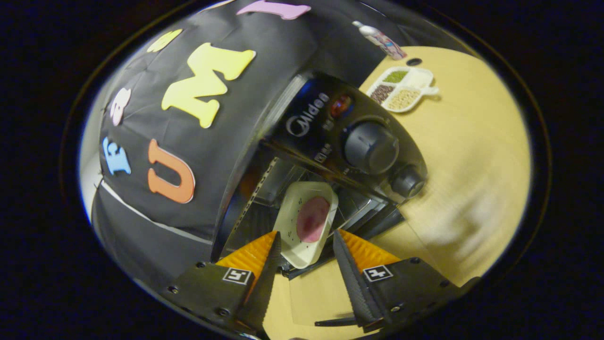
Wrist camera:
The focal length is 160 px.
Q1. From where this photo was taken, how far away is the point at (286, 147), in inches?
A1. 3.5 inches.

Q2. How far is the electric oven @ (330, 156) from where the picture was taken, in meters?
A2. 0.098 meters.

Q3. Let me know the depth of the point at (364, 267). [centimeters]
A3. 7.3 centimeters.

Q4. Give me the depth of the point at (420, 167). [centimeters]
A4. 12.7 centimeters.

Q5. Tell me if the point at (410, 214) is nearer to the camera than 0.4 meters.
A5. Yes.

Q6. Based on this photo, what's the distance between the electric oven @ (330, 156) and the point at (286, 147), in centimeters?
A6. 3.0 centimeters.

